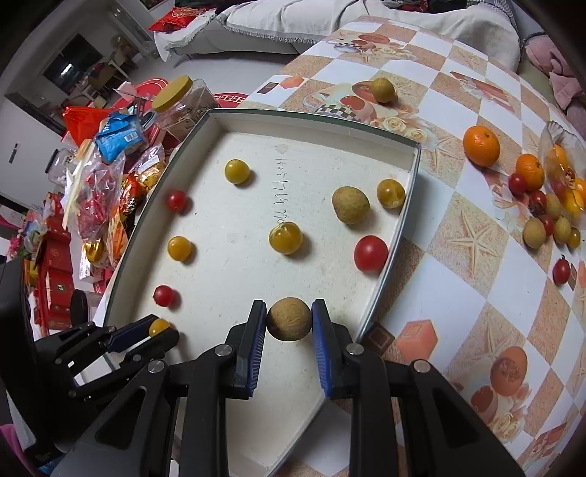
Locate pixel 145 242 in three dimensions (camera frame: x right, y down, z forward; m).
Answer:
(-0.143, -0.008, 0.195)

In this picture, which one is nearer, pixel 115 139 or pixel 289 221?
pixel 289 221

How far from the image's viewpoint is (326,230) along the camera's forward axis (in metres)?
0.164

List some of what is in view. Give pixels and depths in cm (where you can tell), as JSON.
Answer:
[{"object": "glass dish", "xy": [560, 145]}, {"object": "brown longan", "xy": [289, 319], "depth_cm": 11.1}, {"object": "white tray", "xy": [397, 235], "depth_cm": 12.3}]

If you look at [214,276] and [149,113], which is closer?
[214,276]

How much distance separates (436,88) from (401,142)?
0.486ft

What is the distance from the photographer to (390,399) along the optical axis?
0.051 m

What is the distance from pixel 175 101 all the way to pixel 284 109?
30.4 centimetres

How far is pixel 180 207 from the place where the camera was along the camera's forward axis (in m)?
0.199

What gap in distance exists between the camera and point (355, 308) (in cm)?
14.6

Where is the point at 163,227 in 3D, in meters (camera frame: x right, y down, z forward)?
(-0.129, -0.024, 0.208)

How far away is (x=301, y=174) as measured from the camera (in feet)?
0.596

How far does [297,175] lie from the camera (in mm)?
182

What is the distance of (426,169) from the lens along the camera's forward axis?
0.156 metres

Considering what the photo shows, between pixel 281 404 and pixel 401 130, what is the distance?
256 millimetres

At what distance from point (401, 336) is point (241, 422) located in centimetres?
14.3

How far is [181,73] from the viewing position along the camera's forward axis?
1549 mm

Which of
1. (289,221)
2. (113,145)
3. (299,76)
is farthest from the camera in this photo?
(113,145)
